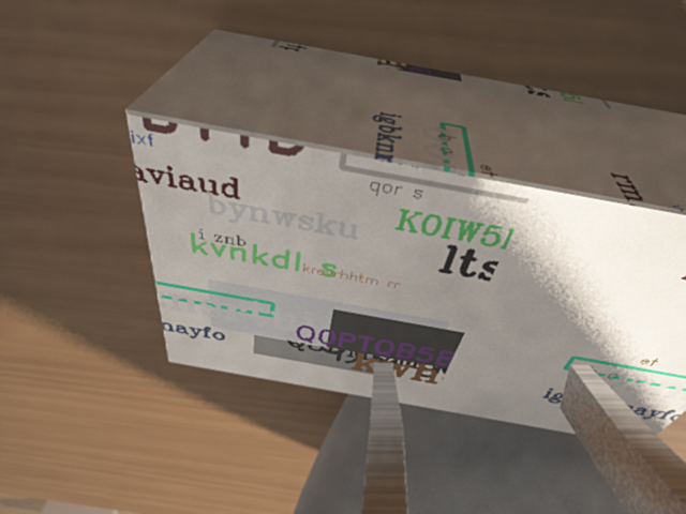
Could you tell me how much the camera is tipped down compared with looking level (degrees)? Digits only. 49
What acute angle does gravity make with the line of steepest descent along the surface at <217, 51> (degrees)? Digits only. 0
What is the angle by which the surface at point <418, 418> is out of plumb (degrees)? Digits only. 14
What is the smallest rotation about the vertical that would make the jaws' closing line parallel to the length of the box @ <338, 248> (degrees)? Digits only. 7
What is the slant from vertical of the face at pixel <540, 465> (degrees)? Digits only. 11
